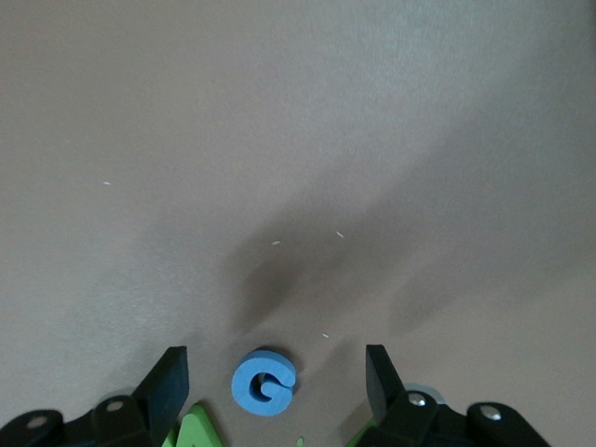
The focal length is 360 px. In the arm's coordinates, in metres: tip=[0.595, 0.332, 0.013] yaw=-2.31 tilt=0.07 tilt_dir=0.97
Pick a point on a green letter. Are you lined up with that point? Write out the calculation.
Green letter: pixel (199, 430)
Where the gripper would land: (281, 337)
Gap right in the image: about -0.043 m
Gap up in the image: about -0.048 m
Image right, in the arm's axes = (cos(yaw), sin(yaw)) = (cos(-2.31), sin(-2.31)) = (-0.674, -0.739)
Image up, in the arm's axes = (-sin(yaw), cos(yaw)) = (0.739, -0.674)
Move = gap right * image right + gap up * image up = -0.043 * (-0.674, -0.739) + (-0.048) * (0.739, -0.674) = (-0.006, 0.064) m
Target = tip + move = (0.595, 0.332) + (-0.006, 0.064) = (0.589, 0.396) m
Length of the move = sqrt((-0.006)^2 + 0.064^2) = 0.064 m
Lined up (within 0.02 m)? 0.064 >= 0.02, so no
